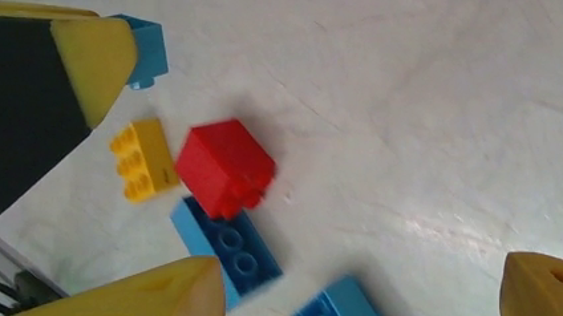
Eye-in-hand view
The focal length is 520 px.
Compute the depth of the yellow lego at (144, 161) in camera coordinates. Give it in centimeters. 32.7 cm.
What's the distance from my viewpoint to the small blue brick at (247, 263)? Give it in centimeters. 28.3 cm.
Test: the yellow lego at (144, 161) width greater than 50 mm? No.
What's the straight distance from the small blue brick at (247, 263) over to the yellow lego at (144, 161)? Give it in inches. 3.9 in.
